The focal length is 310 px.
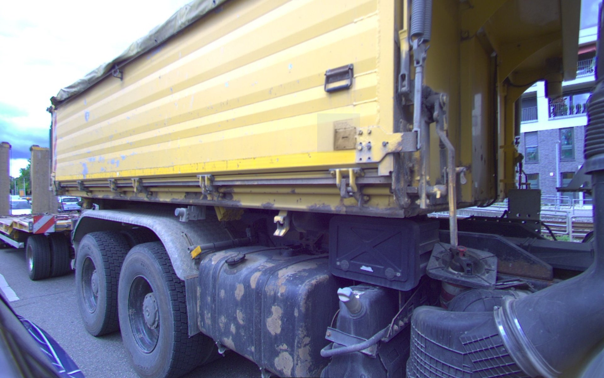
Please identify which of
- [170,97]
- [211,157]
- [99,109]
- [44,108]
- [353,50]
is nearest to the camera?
[353,50]

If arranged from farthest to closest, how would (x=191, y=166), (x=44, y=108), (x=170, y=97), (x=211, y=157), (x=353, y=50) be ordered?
1. (x=44, y=108)
2. (x=191, y=166)
3. (x=211, y=157)
4. (x=170, y=97)
5. (x=353, y=50)

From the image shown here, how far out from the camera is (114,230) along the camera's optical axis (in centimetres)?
406

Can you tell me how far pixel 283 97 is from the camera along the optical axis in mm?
1464

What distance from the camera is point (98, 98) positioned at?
2.99m

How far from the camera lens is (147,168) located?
7.67 ft

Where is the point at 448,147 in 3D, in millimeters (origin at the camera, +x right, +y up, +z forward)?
(598, 154, 1240)

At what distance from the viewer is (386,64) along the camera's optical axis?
1.16 meters

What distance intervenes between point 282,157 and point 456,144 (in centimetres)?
91

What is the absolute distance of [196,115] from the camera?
162 cm

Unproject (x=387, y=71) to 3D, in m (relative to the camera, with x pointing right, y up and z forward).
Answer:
(0.31, 0.40, 1.10)

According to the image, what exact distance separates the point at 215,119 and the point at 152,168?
75 centimetres

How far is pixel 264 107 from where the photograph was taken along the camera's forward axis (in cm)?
154

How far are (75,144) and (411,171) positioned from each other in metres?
3.71

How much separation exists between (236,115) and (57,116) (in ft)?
11.3

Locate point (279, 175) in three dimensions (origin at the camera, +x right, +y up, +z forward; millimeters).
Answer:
(-85, 55, 1470)

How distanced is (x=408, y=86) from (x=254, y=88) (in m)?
0.80

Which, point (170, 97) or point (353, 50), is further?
point (170, 97)

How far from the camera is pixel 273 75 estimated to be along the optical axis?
1.49 m

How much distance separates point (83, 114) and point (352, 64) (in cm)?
320

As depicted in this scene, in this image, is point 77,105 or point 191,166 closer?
point 191,166

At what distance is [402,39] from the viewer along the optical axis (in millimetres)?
1061

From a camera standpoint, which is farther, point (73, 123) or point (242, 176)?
point (73, 123)
